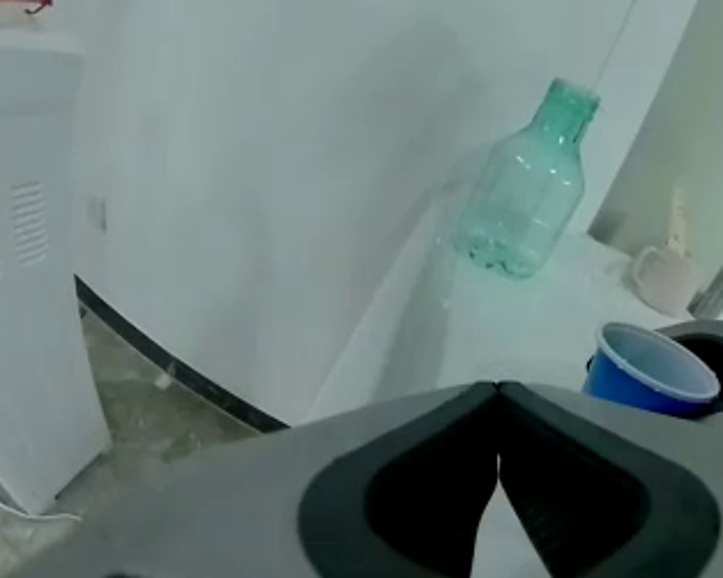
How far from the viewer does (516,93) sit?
42.3 centimetres

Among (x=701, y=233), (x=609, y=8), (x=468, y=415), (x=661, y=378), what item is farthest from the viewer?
(x=701, y=233)

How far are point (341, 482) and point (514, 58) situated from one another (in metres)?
0.55

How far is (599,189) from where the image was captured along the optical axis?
1.423 ft

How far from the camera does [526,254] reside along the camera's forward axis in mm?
384

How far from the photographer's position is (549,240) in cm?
37.5

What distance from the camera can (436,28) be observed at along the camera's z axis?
0.43m

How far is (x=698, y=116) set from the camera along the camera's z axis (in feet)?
1.32

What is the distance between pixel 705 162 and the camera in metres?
0.43

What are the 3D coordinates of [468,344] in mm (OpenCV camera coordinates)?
(80, 45, 263)

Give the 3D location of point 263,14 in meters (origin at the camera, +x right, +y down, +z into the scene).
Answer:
(-0.212, -0.464, 0.528)

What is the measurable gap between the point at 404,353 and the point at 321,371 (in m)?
0.61

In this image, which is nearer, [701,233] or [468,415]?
[468,415]

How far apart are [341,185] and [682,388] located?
0.56 metres

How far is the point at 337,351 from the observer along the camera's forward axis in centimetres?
76.9

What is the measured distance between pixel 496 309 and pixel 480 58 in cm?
38.1

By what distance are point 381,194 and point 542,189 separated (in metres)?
0.30

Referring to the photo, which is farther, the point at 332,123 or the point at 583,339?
the point at 332,123

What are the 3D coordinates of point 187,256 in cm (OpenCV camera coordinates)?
(-40.1, -6.2, 82.7)

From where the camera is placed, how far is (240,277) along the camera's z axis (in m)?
0.78

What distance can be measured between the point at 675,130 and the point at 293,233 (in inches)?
31.15

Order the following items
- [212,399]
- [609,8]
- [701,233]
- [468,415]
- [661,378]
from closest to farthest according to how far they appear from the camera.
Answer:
[468,415] < [661,378] < [609,8] < [701,233] < [212,399]

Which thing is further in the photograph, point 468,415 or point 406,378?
point 406,378
